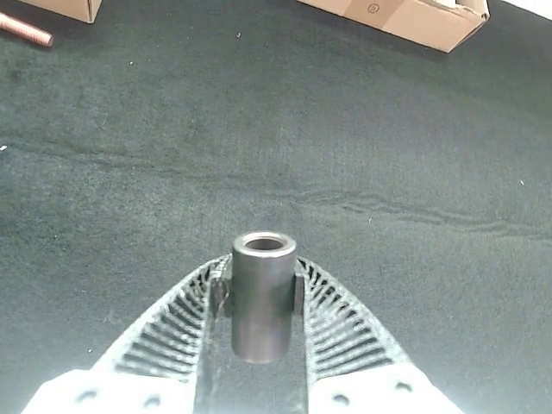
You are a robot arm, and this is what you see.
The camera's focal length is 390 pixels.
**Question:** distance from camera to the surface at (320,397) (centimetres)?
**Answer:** 7.4 cm, roughly.

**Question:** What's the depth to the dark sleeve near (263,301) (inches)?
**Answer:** About 4.6 in from the camera.

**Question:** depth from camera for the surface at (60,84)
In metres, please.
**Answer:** Looks like 0.257 m.

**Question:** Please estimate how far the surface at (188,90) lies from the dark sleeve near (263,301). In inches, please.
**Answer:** It's about 8.4 in.

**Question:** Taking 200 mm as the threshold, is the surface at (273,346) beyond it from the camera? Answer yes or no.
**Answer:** No

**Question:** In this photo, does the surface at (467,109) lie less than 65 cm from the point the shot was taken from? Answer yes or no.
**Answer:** Yes

